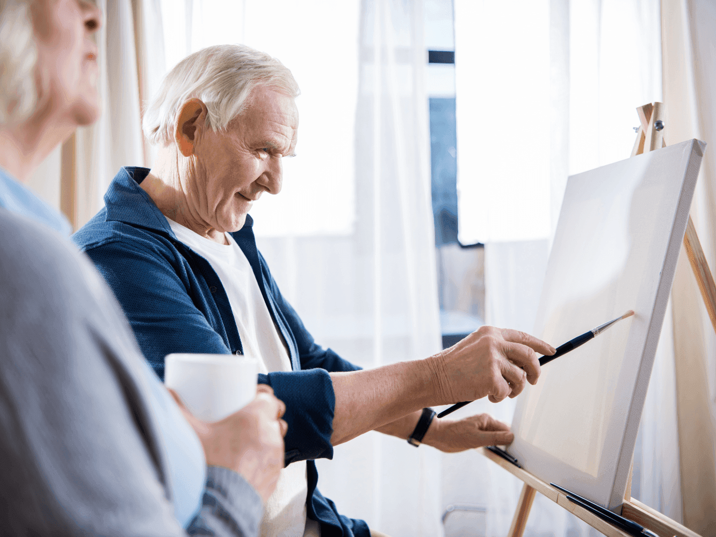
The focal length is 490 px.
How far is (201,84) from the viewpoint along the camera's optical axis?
3.08 ft

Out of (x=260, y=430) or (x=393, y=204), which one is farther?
(x=393, y=204)

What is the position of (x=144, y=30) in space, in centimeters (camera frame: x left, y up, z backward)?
(74, 83, -167)

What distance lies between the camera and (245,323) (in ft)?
3.28

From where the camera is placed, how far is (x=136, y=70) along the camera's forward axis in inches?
66.8

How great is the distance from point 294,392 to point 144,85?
1434mm

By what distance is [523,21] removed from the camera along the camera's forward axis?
1856 millimetres

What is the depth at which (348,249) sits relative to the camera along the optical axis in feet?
6.04

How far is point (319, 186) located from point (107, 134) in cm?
77

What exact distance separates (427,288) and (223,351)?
1185 millimetres

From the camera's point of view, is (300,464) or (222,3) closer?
(300,464)

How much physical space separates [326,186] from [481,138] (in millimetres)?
622

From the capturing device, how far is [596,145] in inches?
73.5

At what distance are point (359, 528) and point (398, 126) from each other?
4.35 feet

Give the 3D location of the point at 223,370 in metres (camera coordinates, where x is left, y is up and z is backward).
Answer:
(0.12, -0.09, -0.44)

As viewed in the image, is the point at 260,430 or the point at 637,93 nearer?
the point at 260,430

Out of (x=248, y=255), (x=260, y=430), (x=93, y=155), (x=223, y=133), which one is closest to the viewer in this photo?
(x=260, y=430)

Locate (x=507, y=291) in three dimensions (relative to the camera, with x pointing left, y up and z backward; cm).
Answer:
(-57, -9, -188)

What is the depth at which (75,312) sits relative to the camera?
11.9 inches

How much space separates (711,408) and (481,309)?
2.88 feet

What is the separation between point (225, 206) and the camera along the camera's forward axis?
995 mm

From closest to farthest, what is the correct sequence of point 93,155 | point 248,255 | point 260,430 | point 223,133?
point 260,430 < point 223,133 < point 248,255 < point 93,155

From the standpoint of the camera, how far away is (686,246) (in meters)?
1.11
